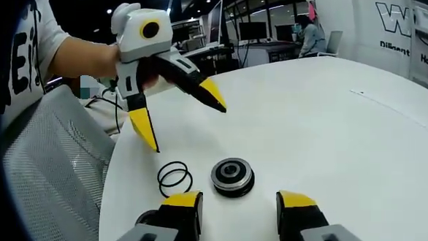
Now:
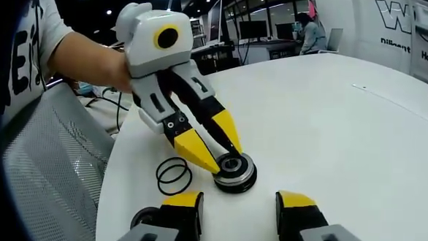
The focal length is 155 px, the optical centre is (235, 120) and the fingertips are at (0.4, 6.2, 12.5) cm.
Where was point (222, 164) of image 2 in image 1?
[221, 170]
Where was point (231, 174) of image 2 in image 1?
[229, 179]
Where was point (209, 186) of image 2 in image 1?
[209, 190]
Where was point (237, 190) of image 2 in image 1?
[235, 194]
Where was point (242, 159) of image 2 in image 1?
[241, 165]
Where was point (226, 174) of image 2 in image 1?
[225, 180]
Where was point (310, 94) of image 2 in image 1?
[308, 99]
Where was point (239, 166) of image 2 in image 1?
[237, 172]
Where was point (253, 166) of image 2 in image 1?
[250, 171]
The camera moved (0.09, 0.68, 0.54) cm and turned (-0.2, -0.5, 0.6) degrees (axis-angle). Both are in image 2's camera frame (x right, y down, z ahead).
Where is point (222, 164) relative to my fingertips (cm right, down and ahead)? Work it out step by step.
Same point in image 1: (221, 170)
Lens distortion: small
Without the rotation = (221, 170) rotated by (0.2, 0.5, -0.6) degrees = (223, 170)
Disparity in y = 170 - 164 = 6 px, too small to triangulate
Estimated depth ≈ 14.2 cm
Right of the camera ≈ -1.2 cm
Down from the camera ≈ 4.2 cm
Offset = (right, down, depth) - fingertips = (-1.2, 4.2, 14.2) - (0.4, 6.2, 12.5) = (-1.6, -2.0, 1.7) cm
Between the fingers? no
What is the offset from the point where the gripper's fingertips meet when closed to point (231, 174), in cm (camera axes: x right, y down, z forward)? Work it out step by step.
Same point in image 1: (229, 179)
Lens distortion: small
Without the rotation = (229, 179) rotated by (0.2, 0.5, -0.6) degrees = (231, 178)
Disparity in y = 178 - 174 = 4 px, too small to triangulate
Estimated depth ≈ 13.4 cm
Right of the camera ≈ -0.4 cm
Down from the camera ≈ 4.9 cm
Offset = (right, down, depth) - fingertips = (-0.4, 4.9, 13.4) - (0.4, 6.2, 12.5) = (-0.8, -1.3, 0.9) cm
Between the fingers? maybe
